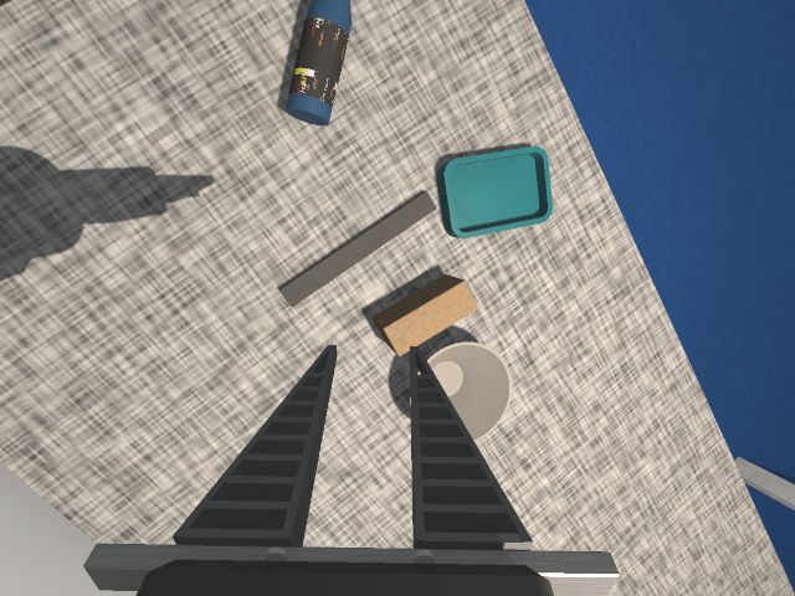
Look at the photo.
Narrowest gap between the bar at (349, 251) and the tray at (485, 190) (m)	0.009m
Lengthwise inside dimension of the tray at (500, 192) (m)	0.123m
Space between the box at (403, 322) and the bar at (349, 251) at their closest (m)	0.066m
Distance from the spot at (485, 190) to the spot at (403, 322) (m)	0.196m
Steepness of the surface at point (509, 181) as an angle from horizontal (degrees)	0°
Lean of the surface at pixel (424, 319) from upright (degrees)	90°
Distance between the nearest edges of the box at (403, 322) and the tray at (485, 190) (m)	0.046m
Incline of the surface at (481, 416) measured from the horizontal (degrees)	57°
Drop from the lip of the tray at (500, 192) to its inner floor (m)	0.018m
